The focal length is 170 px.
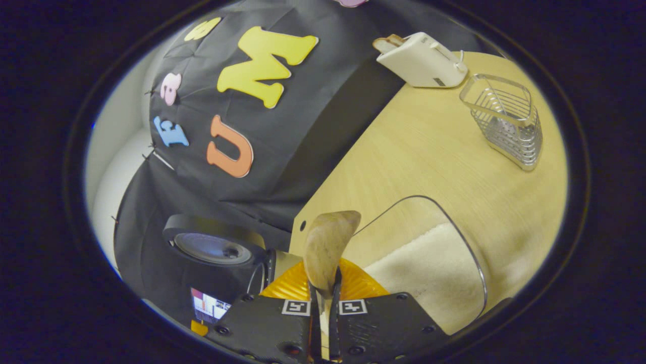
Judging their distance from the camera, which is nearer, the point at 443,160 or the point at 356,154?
the point at 443,160

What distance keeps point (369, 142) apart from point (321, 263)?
51.1 centimetres

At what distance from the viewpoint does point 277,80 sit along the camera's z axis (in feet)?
1.420

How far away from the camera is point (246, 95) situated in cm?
48.2

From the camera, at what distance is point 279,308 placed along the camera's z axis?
0.063m

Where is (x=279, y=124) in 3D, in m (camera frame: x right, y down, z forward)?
(-0.159, -0.319, 0.581)

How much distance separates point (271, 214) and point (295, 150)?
52.2 cm

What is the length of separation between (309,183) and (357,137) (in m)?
0.348

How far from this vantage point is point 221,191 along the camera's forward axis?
0.910 meters

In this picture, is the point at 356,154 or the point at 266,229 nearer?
the point at 356,154

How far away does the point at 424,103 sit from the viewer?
1.052 feet

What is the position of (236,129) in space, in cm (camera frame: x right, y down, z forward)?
(-36.5, -33.6, 60.8)

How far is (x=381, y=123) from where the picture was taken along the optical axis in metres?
0.488

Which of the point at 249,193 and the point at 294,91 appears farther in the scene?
the point at 249,193

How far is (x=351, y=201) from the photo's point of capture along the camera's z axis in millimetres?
471

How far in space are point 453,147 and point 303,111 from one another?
50.0 cm

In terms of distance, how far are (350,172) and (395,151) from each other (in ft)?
0.658

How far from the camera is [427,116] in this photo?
30.1 cm

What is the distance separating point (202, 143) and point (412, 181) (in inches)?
36.64

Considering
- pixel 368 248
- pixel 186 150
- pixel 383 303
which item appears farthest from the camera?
pixel 186 150

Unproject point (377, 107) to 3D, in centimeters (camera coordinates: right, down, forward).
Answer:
(20.5, -36.5, 49.6)

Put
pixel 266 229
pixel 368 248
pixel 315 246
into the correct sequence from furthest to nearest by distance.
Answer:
pixel 266 229
pixel 368 248
pixel 315 246

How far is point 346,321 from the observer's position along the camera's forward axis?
5.4cm
